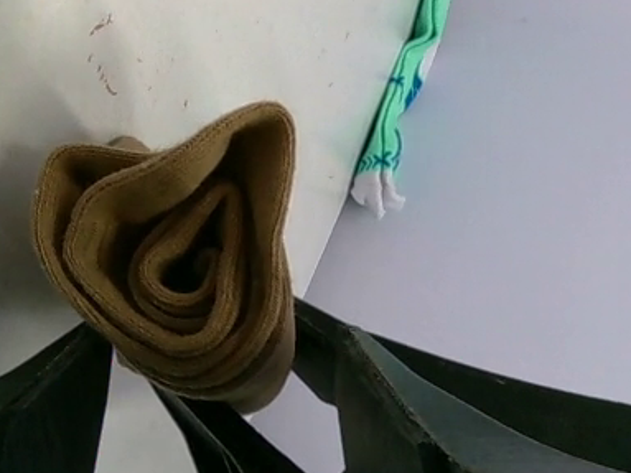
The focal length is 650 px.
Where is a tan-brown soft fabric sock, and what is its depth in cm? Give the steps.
Position in the image: (158, 244)
Edge pixels: (40, 257), (285, 257)
Apparent span = 285 - 40 = 245 px
Actual span ≈ 4.9 cm
Depth = focal length * actual span / apparent span = 650 * 4.9 / 245 = 13.0 cm
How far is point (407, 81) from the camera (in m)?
0.646
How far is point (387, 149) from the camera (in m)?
0.609
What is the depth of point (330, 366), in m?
0.183
